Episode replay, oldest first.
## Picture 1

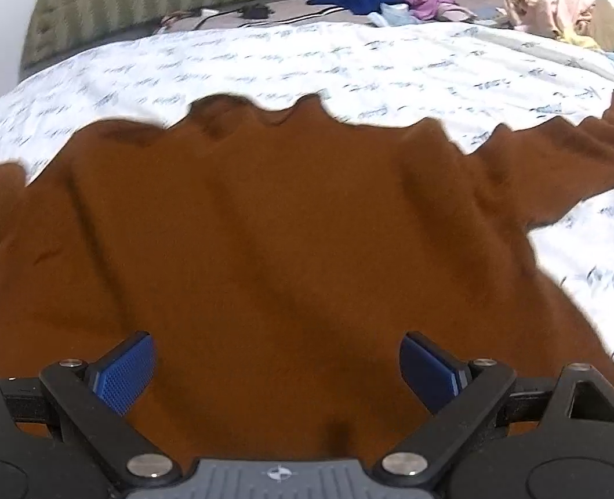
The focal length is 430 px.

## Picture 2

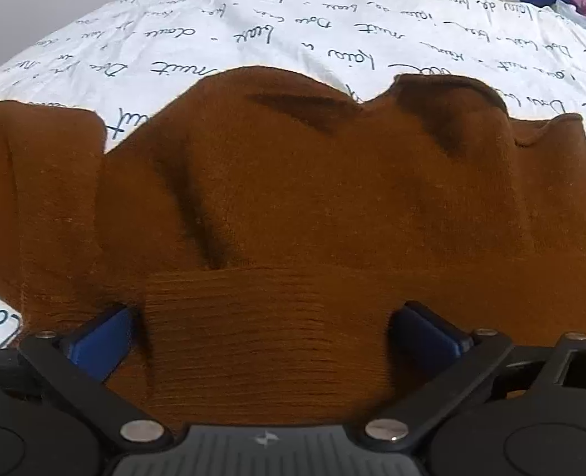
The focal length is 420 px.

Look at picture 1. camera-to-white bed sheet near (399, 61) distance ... 545 mm
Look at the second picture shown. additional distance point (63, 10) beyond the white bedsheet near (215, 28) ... 452 mm
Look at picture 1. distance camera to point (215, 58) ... 554 mm
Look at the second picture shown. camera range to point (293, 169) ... 180 mm
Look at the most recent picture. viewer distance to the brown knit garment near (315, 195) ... 171 mm
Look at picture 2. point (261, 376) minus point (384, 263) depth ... -36 mm
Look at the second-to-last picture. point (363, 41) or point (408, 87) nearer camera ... point (408, 87)
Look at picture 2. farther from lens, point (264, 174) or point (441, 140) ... point (441, 140)
